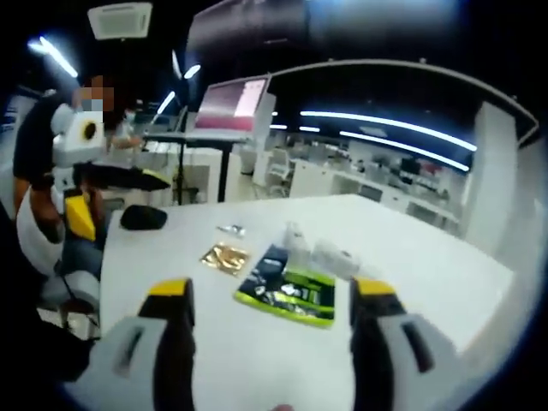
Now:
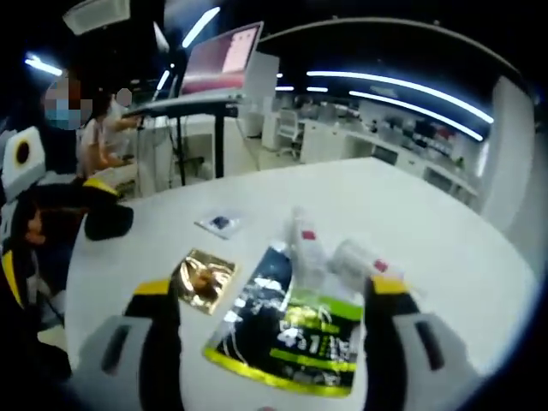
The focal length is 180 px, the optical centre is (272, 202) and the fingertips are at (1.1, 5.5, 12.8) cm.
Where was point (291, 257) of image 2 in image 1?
[287, 250]
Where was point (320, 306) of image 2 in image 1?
[308, 275]
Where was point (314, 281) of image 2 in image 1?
[303, 260]
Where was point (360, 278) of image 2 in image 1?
[334, 262]
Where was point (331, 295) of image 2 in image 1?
[315, 271]
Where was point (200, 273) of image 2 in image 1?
[225, 255]
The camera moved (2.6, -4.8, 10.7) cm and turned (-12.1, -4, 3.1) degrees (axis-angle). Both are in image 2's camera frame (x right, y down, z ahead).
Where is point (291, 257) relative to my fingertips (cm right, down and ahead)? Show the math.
In image 1: (287, 250)
Lens distortion: small
With the camera's turn undone = (287, 250) rotated by (12.1, 4, -3.1) degrees = (301, 210)
Disparity in y = 210 - 257 = -47 px
Pixels from centre = 210 - 202 = 8 px
Depth = (focal length * move down - pixels from centre * move ahead) / disparity = (180 * (-4.8) - 8 * 10.7) / (-47) = (-864 - 85.6) / (-47) = -949.6 / (-47) = 20.2 cm
Right of the camera ~ 2.3 cm
Down from the camera ~ 6.3 cm
From the fingertips = (right, down, depth) - fingertips = (2.3, 6.3, 20.2) - (1.1, 5.5, 12.8) = (1.2, 0.8, 7.4) cm
Would closing now pinch that exact spot? no
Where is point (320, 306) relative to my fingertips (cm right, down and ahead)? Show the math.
In image 1: (308, 275)
Lens distortion: too large to triangulate
Depth by eye ~ 14.3 cm
Right of the camera ~ 4.5 cm
Down from the camera ~ 9.6 cm
From the fingertips = (right, down, depth) - fingertips = (4.5, 9.6, 14.3) - (1.1, 5.5, 12.8) = (3.4, 4.1, 1.5) cm
Would closing now pinch that exact spot? no
